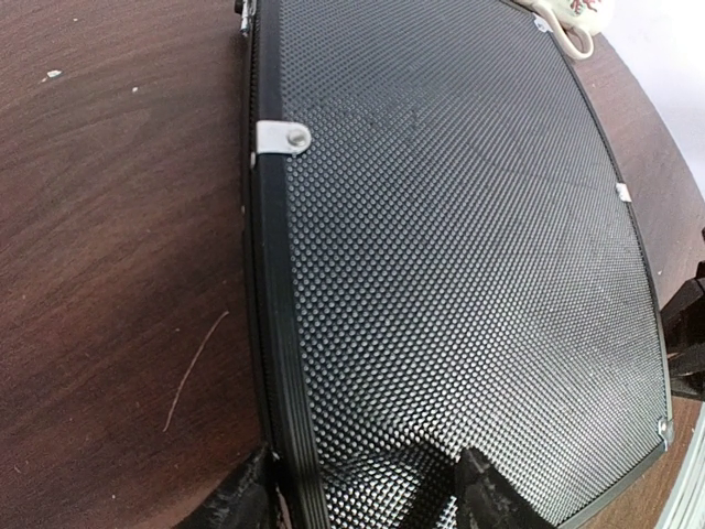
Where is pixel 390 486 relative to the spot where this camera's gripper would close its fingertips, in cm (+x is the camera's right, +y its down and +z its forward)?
(0.6, 0.2, -0.7)

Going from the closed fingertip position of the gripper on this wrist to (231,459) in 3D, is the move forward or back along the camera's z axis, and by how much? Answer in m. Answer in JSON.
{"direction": "forward", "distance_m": 0.034}

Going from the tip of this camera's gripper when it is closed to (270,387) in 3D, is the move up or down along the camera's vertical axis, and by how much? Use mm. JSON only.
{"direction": "up", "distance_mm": 26}

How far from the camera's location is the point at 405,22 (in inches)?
5.50

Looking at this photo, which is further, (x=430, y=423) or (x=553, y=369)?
(x=553, y=369)

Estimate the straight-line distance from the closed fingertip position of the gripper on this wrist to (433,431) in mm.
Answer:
21

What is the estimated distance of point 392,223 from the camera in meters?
0.11

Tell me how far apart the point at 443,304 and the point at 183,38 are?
0.20 m

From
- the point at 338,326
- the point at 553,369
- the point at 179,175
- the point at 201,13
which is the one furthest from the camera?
the point at 201,13

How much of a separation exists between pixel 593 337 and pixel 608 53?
0.57 m

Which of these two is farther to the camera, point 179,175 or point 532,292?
point 179,175

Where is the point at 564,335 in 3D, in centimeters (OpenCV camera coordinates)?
(7.6, 2.2, 12.3)

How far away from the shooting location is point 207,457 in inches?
4.85

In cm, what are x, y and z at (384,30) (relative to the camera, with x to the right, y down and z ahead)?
(1.0, -10.3, 13.3)

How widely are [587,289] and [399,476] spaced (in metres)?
0.11

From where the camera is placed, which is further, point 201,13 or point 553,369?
point 201,13

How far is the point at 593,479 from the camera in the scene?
0.364ft

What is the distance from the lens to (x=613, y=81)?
0.39 meters

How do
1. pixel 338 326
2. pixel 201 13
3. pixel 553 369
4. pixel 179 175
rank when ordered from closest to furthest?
pixel 338 326 < pixel 553 369 < pixel 179 175 < pixel 201 13

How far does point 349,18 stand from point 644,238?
0.34 meters

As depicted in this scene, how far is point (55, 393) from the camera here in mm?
105

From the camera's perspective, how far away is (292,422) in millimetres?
83

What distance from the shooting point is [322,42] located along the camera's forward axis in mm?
118

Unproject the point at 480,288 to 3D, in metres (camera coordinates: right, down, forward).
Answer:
(0.038, 0.004, 0.114)

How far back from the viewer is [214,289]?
14.2 centimetres

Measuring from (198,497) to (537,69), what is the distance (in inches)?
10.43

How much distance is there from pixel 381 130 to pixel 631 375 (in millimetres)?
152
